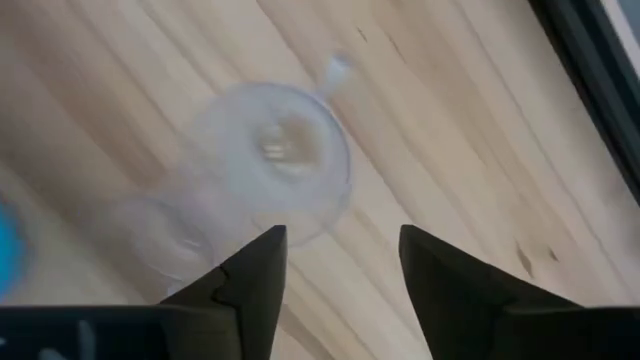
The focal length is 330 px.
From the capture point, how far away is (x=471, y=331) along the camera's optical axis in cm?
6.8

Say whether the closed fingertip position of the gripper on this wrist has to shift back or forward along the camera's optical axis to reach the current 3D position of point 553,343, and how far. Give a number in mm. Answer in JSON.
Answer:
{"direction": "back", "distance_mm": 61}

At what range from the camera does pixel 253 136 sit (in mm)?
220

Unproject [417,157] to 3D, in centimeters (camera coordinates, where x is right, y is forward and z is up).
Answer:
(6.9, 22.2, 1.7)

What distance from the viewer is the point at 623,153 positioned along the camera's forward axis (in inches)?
8.45

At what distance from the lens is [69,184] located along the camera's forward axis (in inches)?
9.09

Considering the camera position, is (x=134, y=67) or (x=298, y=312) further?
(x=298, y=312)

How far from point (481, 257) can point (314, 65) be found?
184mm

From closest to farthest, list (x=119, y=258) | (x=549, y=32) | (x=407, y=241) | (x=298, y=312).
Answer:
(x=407, y=241), (x=549, y=32), (x=119, y=258), (x=298, y=312)

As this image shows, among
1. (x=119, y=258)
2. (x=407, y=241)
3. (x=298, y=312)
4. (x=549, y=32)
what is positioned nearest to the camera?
(x=407, y=241)

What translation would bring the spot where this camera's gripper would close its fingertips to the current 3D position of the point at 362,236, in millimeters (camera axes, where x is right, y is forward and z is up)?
(23, 127, -21)

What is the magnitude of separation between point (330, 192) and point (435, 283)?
14.9 centimetres

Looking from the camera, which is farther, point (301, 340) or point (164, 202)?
point (301, 340)

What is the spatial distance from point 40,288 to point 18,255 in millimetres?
36

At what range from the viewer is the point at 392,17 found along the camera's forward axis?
7.90 inches

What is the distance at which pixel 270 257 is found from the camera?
79 mm

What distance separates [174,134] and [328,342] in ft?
0.651

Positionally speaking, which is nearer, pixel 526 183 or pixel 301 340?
pixel 526 183

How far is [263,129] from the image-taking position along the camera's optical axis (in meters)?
0.219

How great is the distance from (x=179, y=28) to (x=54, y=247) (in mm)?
158

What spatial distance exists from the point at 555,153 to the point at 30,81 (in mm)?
360

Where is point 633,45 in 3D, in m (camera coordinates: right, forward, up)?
(0.190, 0.193, 0.082)

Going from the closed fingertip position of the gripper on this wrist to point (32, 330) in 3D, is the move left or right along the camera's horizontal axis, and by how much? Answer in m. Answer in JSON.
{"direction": "left", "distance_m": 0.041}

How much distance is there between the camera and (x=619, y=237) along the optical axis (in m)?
0.235

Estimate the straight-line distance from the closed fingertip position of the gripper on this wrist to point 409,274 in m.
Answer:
0.023

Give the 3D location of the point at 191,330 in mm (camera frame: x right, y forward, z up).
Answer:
(-15, 40, -18)

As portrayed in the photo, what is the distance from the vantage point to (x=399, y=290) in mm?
247
